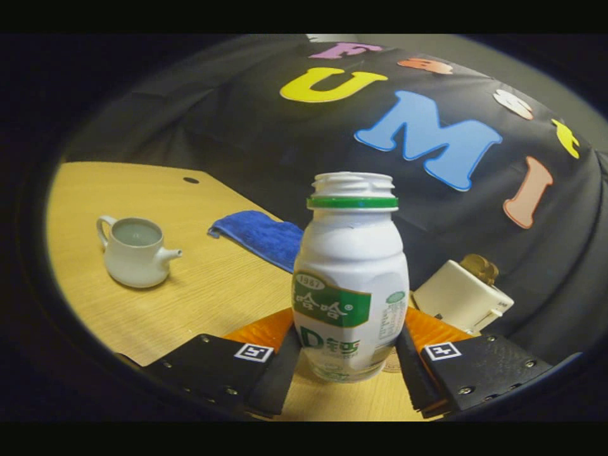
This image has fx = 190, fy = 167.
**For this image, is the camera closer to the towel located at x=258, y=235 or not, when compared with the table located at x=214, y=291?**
nope

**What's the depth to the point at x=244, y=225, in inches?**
14.6

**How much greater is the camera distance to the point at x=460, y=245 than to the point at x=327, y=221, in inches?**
12.0

